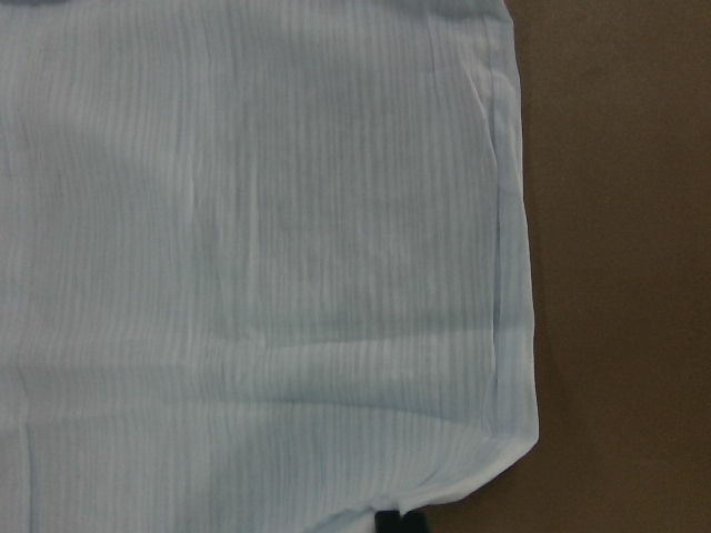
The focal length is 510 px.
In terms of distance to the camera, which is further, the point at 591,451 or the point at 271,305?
the point at 271,305

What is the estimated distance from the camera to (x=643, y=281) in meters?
0.222

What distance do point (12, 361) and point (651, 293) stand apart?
316 millimetres

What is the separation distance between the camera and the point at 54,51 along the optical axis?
0.287 m

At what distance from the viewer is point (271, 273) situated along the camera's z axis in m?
0.253

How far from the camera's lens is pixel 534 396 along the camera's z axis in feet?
0.734

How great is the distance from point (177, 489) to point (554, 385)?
18.6 centimetres

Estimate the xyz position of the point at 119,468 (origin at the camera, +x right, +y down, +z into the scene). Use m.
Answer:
(-0.119, 0.102, 0.258)

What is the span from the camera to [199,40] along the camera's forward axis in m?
0.271

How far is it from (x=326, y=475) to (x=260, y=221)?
12.6 cm

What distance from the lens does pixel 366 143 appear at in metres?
0.250

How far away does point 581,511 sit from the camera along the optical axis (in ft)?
0.715

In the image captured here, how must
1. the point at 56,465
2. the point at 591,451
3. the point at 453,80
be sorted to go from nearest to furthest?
the point at 591,451 < the point at 453,80 < the point at 56,465

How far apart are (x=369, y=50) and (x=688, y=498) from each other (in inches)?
9.63

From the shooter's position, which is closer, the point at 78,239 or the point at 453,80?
the point at 453,80

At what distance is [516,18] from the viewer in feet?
0.797

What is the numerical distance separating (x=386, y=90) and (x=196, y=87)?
0.101 metres

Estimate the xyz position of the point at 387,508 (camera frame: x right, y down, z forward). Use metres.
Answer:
(0.013, 0.109, 0.229)

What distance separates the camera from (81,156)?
10.93 inches

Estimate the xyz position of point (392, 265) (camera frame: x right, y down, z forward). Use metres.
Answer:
(0.017, 0.001, 0.242)

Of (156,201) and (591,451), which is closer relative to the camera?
(591,451)

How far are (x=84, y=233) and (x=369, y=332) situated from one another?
16.2cm

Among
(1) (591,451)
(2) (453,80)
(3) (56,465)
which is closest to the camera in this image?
(1) (591,451)
